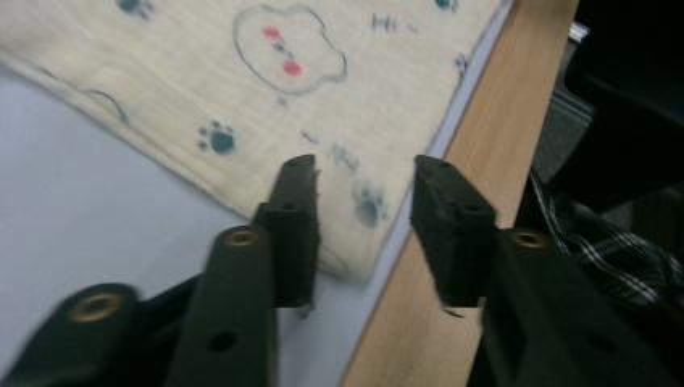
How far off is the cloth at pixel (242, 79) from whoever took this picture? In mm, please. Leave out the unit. 159
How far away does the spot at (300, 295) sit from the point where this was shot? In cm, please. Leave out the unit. 8.2
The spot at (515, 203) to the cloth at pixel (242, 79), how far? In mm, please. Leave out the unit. 149
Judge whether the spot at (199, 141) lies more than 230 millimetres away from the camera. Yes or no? no
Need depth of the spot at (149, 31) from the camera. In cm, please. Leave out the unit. 15.9
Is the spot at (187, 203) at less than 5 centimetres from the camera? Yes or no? no
